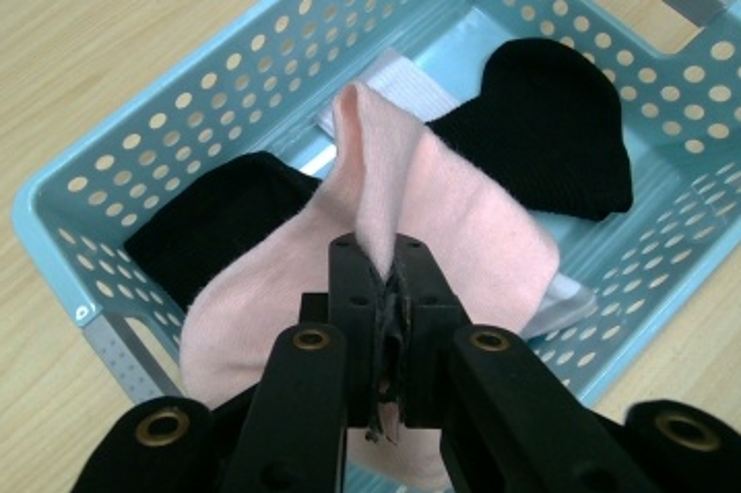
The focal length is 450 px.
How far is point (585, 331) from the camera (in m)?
0.195
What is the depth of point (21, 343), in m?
0.251
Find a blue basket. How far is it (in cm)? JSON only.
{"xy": [232, 106], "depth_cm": 23.4}
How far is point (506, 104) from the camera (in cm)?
25.7
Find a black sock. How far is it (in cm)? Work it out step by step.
Location: (535, 130)
Edge pixels: (483, 75), (630, 192)
Apparent size = sqrt((630 - 483)^2 + (192 - 75)^2) = 188 px
Actual size: about 10.7 cm
Depth = focal length * actual size / apparent size = 450 * 10.7 / 188 = 25.6 cm
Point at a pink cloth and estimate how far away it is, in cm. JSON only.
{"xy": [368, 203], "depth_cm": 10.8}
